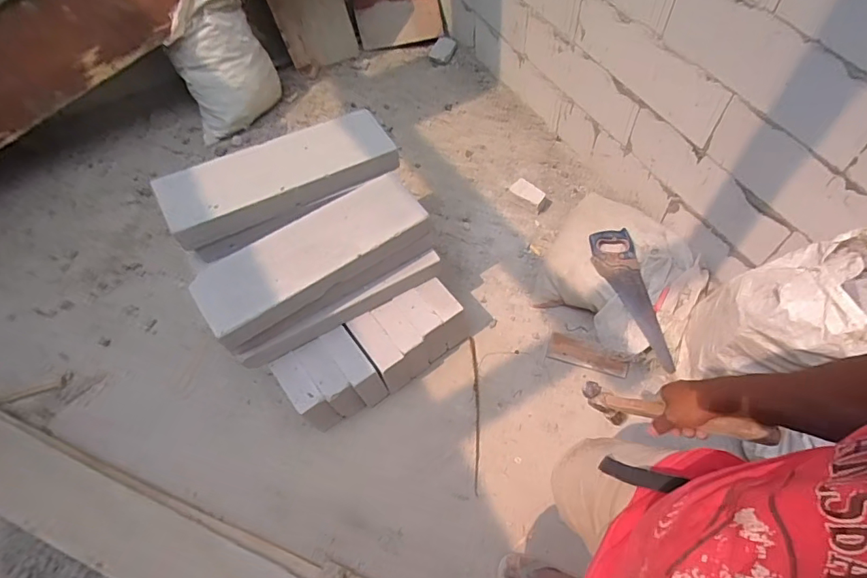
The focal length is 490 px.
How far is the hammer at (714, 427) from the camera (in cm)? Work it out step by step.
Edge pixels: (583, 394), (778, 443)
True span across the line of sight ≈ 29.4 cm
Span in the image = sqrt((778 - 583)^2 + (443 - 394)^2) = 201 px
Distance from the camera = focal length * true span / span in the image = 490 * 29.4 / 201 = 71.7 cm
